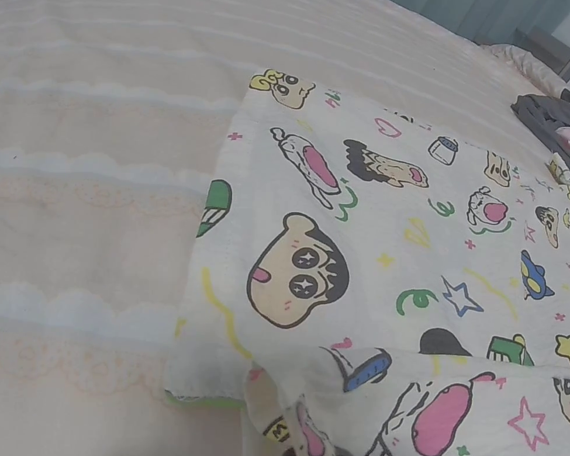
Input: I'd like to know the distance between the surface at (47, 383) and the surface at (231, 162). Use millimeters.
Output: 129
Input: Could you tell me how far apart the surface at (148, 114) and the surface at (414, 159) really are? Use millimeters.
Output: 184
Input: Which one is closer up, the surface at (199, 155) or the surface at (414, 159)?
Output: surface at (199, 155)
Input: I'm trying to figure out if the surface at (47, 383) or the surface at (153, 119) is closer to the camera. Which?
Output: surface at (47, 383)
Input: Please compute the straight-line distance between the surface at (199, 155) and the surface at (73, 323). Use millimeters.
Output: 105
